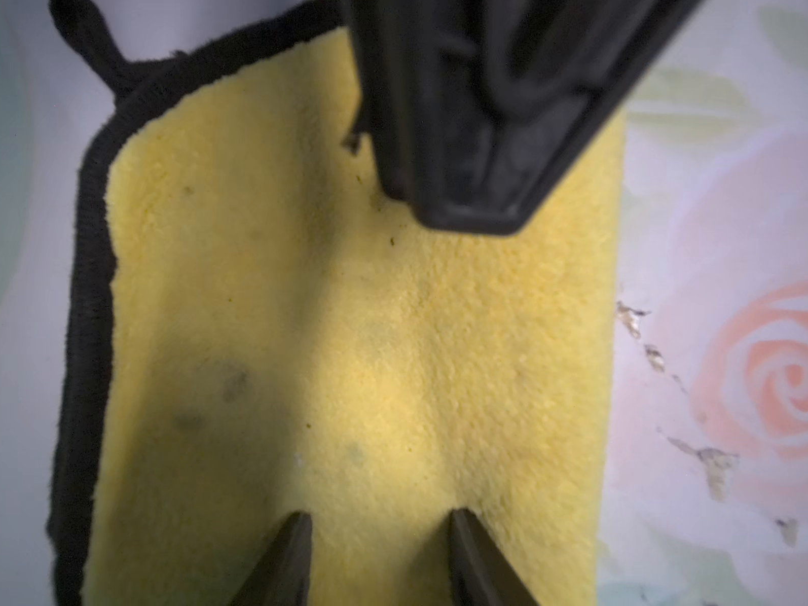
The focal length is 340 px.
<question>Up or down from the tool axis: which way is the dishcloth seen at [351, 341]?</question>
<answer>up</answer>
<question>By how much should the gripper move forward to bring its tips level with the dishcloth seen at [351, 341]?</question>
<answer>19 millimetres</answer>
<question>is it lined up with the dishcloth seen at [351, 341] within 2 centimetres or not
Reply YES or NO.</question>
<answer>NO</answer>
